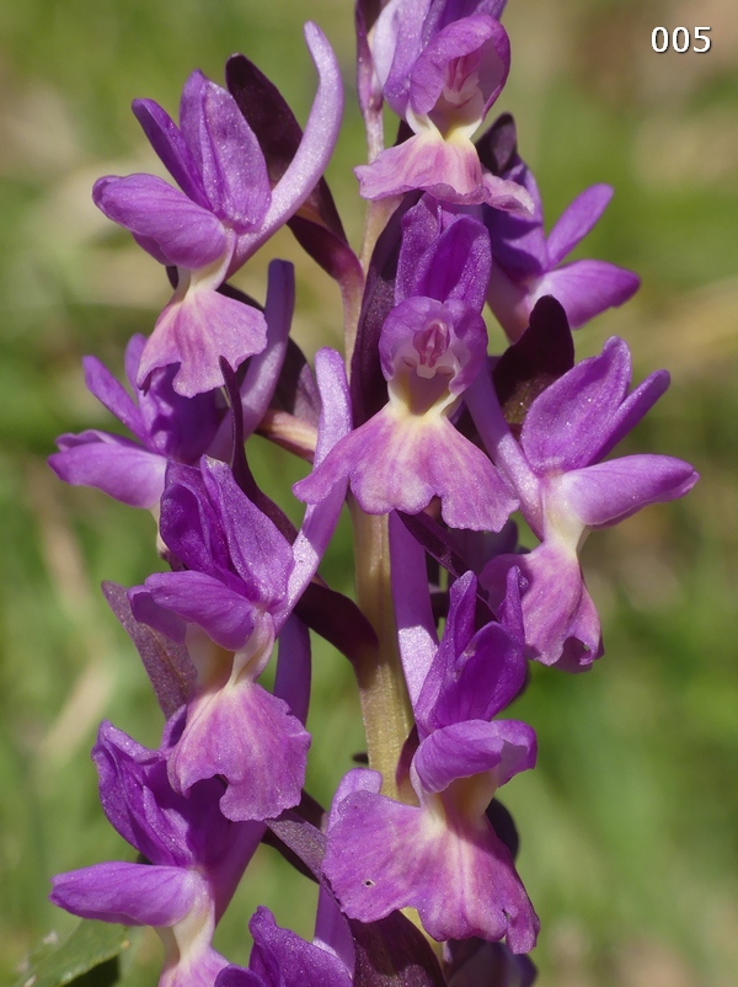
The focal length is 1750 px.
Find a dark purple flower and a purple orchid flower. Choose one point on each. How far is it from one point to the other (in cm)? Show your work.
Dark purple flower: at (449, 795), depth ≈ 12.8 cm
Purple orchid flower: at (240, 620), depth ≈ 12.9 cm
Difference across the image ≈ 2.0 cm
Depth difference = 12.9 - 12.8 = 0.1 cm
Total distance = sqrt(difference across the image^2 + depth difference^2) = sqrt(2.0^2 + 0.1^2) = 2.0 cm
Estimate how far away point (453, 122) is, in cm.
13.7
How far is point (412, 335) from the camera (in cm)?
13.1
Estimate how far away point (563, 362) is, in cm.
14.0
